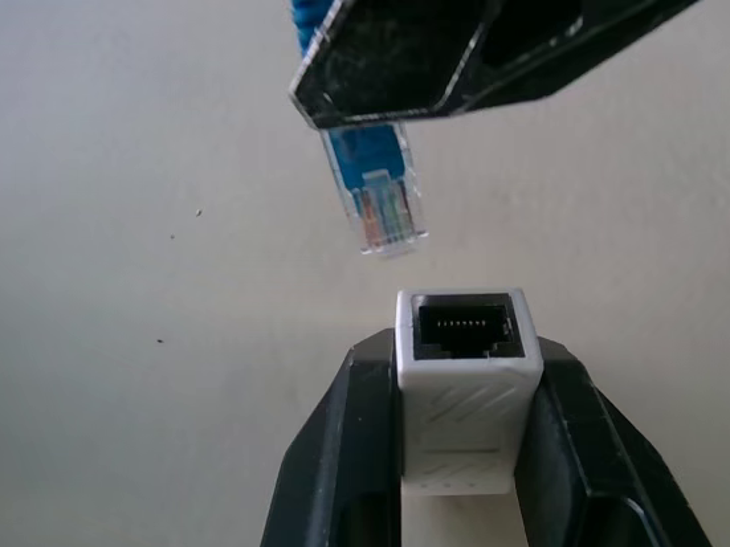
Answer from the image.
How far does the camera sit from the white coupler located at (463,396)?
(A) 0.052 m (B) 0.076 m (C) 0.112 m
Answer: B
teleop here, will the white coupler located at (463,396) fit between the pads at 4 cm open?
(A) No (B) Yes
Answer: B
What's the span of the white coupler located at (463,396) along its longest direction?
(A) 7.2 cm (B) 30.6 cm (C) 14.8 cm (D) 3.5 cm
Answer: D
